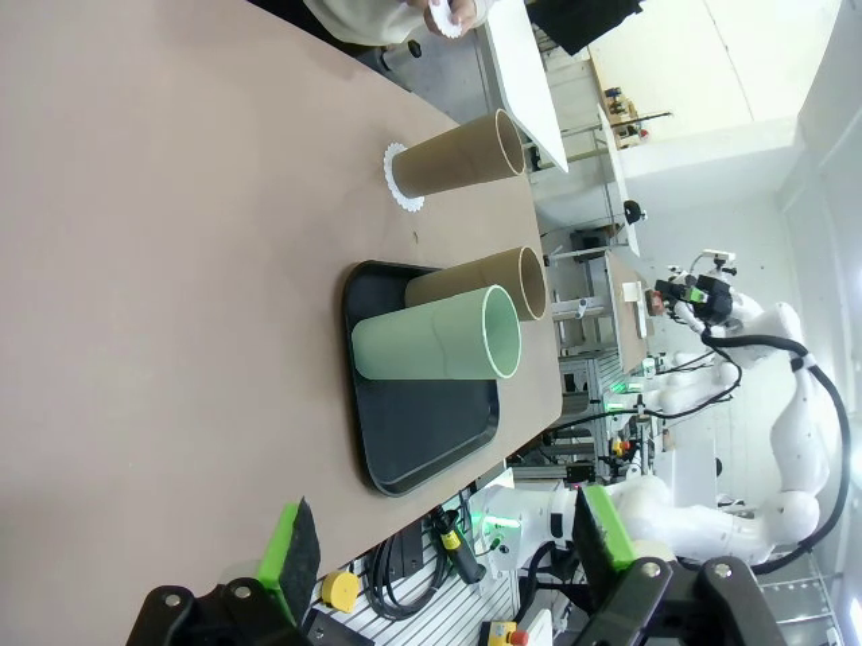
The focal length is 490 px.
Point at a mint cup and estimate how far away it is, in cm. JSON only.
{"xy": [438, 339], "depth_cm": 43.5}
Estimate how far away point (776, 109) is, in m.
3.681
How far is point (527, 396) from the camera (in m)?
0.921
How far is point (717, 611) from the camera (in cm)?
7.7
